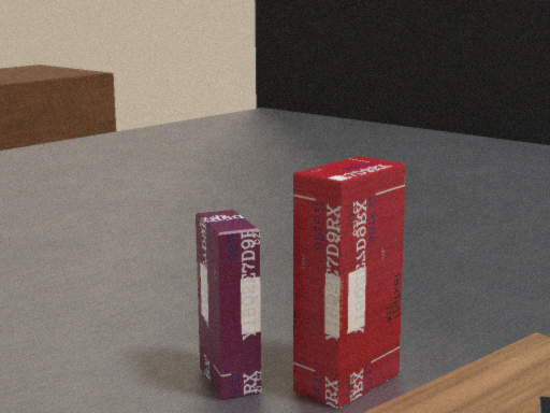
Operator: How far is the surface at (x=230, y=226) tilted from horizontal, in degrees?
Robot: 1
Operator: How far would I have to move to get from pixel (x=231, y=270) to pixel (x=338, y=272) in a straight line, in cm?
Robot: 5
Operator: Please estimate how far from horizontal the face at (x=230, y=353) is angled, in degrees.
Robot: 90
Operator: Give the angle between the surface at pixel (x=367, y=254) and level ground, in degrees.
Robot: 90
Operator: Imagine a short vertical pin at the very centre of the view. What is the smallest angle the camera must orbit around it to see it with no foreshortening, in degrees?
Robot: 15
